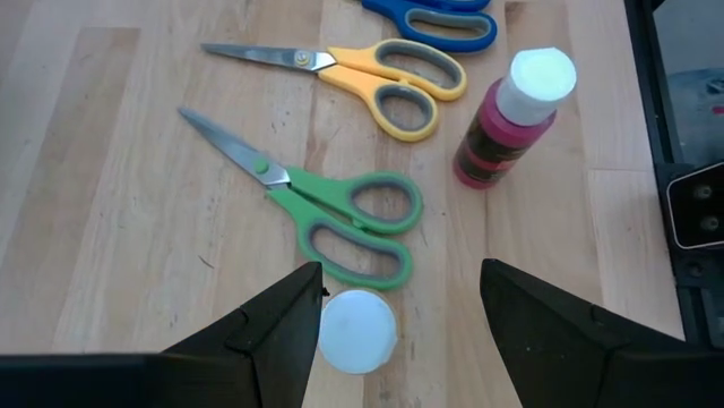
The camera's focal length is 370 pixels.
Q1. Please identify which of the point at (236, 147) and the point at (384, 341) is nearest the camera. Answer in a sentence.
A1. In the comparison between the point at (236, 147) and the point at (384, 341), the closer to the camera is the point at (384, 341).

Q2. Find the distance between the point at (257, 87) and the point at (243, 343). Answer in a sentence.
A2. distance from the point at (257, 87) to the point at (243, 343) is roughly 9.3in

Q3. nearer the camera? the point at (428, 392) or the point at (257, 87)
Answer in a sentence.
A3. The nearer to the camera, of the point at (428, 392) and the point at (257, 87), is the point at (428, 392).

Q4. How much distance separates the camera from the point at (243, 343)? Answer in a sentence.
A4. In camera coordinates, the point at (243, 343) has a depth of 2.4in.

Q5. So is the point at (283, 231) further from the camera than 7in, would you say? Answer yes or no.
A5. Yes

